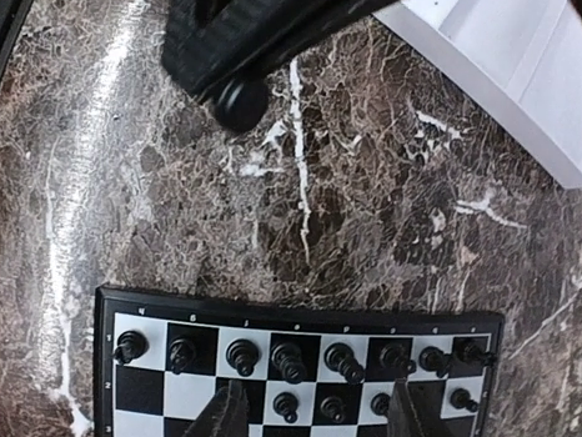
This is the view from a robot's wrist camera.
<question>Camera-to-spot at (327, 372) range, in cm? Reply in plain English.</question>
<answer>Approximately 26.1 cm.</answer>
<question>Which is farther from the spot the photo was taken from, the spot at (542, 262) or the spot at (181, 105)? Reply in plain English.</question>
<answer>Probably the spot at (542, 262).</answer>
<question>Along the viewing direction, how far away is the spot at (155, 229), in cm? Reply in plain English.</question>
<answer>Around 26.3 cm.</answer>
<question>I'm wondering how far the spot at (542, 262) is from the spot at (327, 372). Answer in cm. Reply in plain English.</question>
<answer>19.8 cm</answer>
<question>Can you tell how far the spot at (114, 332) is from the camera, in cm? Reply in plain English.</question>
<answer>Its depth is about 24.1 cm.</answer>
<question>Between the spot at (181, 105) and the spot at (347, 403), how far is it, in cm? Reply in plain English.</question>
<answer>Roughly 22.3 cm.</answer>
